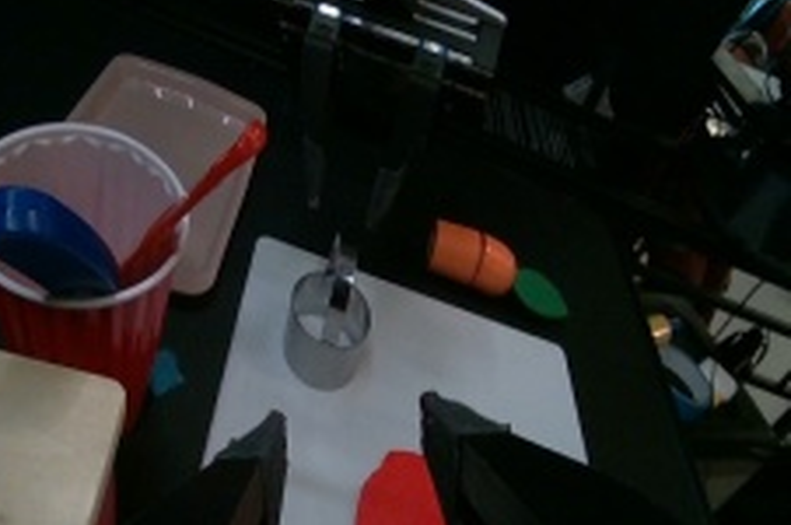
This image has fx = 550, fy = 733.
(1) How long is the orange toy seen at (x=474, y=250) in actual size?
1: 0.251 metres 2: 0.074 metres 3: 0.137 metres
Solution: 2
(2) How far away does the green toy seen at (x=544, y=295) sit from the point where this was shot?
1: 0.221 metres 2: 0.102 metres 3: 0.479 metres 4: 1.039 metres
Solution: 3
